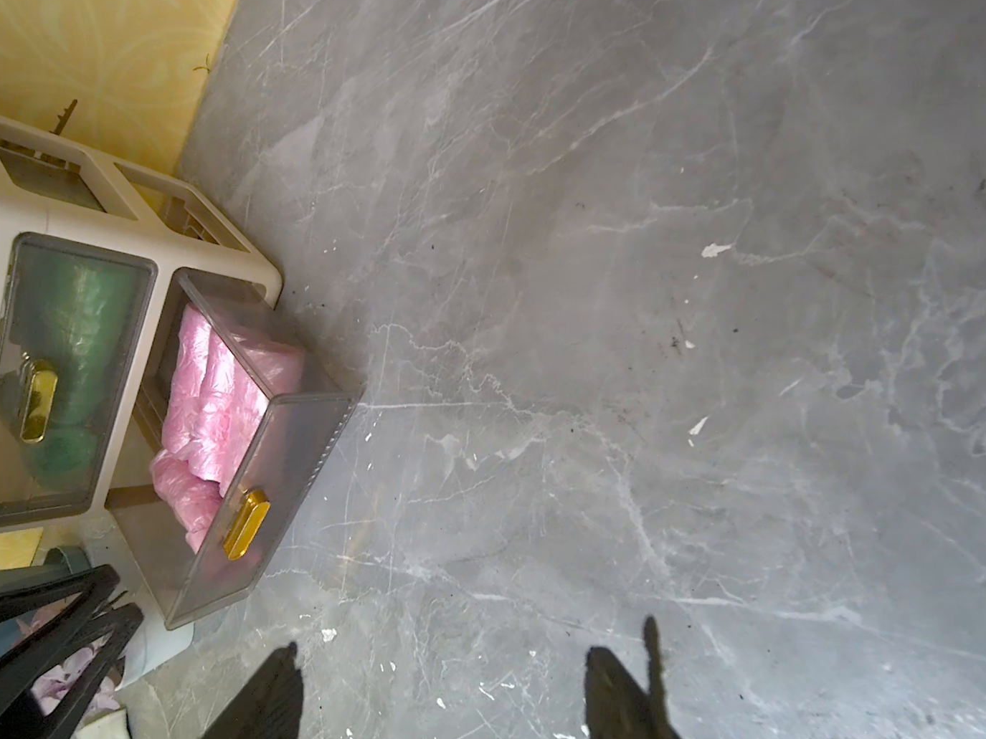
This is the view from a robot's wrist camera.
How much does the wrist need to advance for the fingertips to be even with the pink roll located at x=188, y=493, in millimetres?
Something like 208 millimeters.
From this vantage point, how far off is the gold handle located at x=255, y=505, in millimetres?
About 286 millimeters from the camera.
How far apart sideways are the gripper tips and the gold handle located at x=255, y=505, and in what direction, in millimetres?
That's 105 millimeters left.
